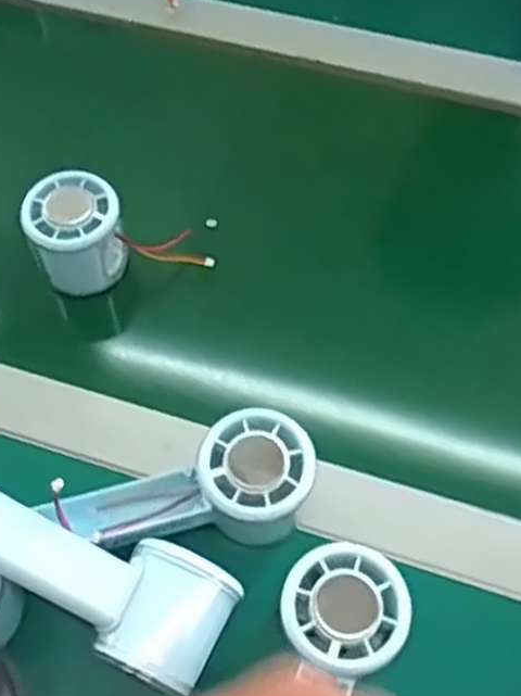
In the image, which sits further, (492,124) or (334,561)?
(492,124)

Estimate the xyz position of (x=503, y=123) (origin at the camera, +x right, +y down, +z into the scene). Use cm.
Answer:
(31.2, -28.9, 108.2)

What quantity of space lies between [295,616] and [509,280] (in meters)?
0.829

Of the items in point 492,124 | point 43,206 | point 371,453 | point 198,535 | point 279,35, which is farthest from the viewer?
point 371,453

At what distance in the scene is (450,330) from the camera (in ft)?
3.903

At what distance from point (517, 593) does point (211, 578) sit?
0.528ft

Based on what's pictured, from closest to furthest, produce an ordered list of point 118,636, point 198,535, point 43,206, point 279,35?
point 118,636 < point 198,535 < point 43,206 < point 279,35

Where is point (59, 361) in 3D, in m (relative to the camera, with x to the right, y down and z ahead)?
(-0.479, 0.031, 1.951)

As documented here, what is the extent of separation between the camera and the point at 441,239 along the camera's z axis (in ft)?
3.875

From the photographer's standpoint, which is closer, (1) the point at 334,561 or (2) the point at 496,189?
(1) the point at 334,561

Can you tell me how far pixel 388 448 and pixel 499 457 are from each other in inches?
6.60

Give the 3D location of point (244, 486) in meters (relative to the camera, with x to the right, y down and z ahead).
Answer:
(-0.008, 0.068, 0.405)

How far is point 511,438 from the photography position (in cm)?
111.4

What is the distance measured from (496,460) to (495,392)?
92 millimetres

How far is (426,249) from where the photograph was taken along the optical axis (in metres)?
1.200

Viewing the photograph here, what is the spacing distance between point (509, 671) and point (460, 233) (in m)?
0.820

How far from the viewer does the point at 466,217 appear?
3.772 feet

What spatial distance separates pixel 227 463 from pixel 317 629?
88 millimetres

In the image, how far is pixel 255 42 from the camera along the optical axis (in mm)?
642

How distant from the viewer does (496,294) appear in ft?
3.714

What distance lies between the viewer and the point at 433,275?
1.198 metres

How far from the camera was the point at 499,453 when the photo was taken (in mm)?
1121

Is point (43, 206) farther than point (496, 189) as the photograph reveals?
No
